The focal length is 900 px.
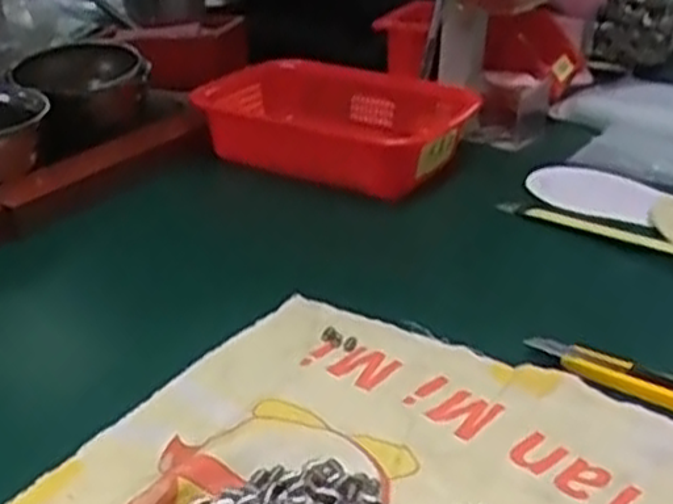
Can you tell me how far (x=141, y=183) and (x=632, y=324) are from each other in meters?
0.410

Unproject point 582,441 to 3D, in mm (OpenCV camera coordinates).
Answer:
(116, 89, 428)

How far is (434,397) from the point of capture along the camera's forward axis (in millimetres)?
465

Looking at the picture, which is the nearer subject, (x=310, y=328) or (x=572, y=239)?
(x=310, y=328)

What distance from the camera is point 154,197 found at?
777mm

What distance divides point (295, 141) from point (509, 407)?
0.329m

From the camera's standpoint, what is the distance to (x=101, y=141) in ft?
2.492

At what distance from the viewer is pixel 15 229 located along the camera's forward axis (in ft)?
2.033

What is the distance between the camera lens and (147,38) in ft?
3.229

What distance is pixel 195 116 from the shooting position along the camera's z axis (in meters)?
0.758

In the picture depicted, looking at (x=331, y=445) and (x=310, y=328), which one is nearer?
(x=331, y=445)

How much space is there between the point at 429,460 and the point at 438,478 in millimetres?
14

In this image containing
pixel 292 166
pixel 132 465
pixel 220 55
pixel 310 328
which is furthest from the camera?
pixel 220 55

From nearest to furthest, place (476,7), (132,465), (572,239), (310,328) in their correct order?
(132,465)
(310,328)
(572,239)
(476,7)

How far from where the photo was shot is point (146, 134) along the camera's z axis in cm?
75.2

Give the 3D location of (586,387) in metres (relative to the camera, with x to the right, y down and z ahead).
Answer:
(0.129, 0.070, 0.470)

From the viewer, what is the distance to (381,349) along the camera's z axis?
20.14 inches

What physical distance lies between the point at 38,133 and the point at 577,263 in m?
0.426

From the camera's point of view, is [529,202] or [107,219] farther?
[107,219]

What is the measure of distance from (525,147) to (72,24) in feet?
2.055

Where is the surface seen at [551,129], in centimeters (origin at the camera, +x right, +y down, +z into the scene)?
(21.5, -12.3, 91.2)

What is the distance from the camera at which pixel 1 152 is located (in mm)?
675
